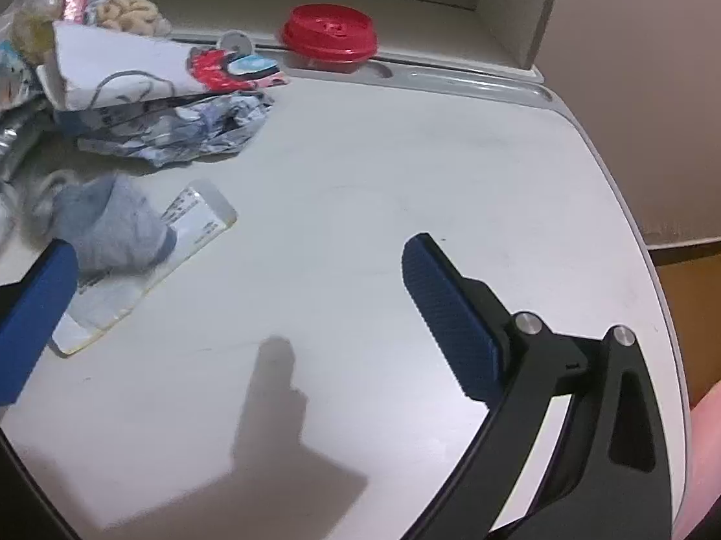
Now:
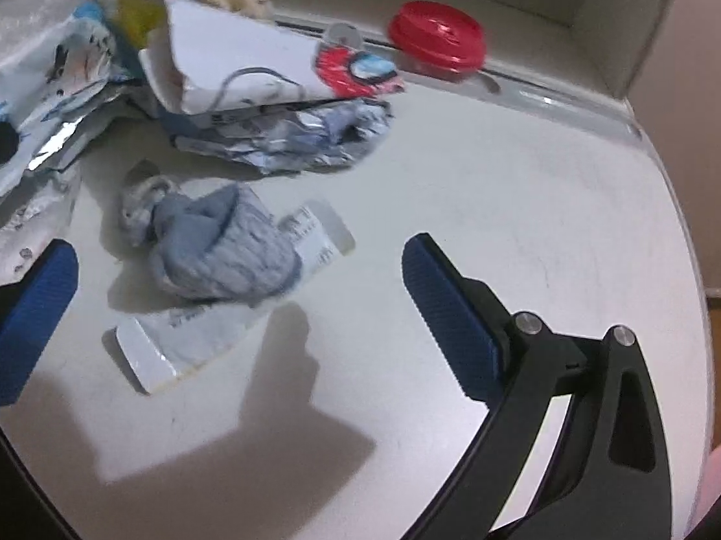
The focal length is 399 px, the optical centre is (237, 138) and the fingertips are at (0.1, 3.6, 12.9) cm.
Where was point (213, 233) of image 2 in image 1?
[94, 214]
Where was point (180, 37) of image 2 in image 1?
[63, 51]
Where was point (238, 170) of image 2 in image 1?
[135, 165]
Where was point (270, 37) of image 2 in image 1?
[145, 46]
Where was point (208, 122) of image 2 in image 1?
[99, 123]
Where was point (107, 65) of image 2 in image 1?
[27, 92]
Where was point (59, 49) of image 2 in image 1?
out of view
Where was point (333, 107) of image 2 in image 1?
[209, 101]
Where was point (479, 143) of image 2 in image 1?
[366, 121]
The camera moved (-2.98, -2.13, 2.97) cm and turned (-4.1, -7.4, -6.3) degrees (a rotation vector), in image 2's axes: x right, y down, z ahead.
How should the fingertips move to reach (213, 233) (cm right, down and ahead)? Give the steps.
Match in image 1: (94, 214)
Lens distortion: small
Without the rotation = (94, 214) rotated by (4.1, 7.4, 6.3) degrees = (145, 170)
Disparity in x = 145 - 213 = -68 px
Pixels from centre = 145 - 237 = -92 px
Depth = (focal length * move right - pixels from centre * move ahead) / disparity = (399 * (-2.98) - (-92) * 2.97) / (-68) = (-1189.02 - (-273.24)) / (-68) = -915.78 / (-68) = 13.5 cm
Right of the camera = (x - centre x) * depth / focal length = (213 - 237) * 13.5 / 399 = -0.8 cm
Down from the camera = (y - centre y) * depth / focal length = (233 - 138) * 13.5 / 399 = 3.2 cm
Offset = (right, down, depth) - fingertips = (-0.8, 3.2, 13.5) - (0.1, 3.6, 12.9) = (-0.9, -0.4, 0.6) cm
Would closing now pinch that exact spot? maybe
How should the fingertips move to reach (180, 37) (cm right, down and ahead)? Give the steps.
Match in image 1: (63, 51)
Lens distortion: too large to triangulate
Depth: about 13.6 cm
Right of the camera = (x - centre x) * depth / focal length = (180 - 237) * 13.6 / 399 = -1.9 cm
Down from the camera = (y - centre y) * depth / focal length = (37 - 138) * 13.6 / 399 = -3.4 cm
Offset = (right, down, depth) - fingertips = (-1.9, -3.4, 13.6) - (0.1, 3.6, 12.9) = (-2.0, -7.0, 0.7) cm
Would closing now pinch that exact spot? no
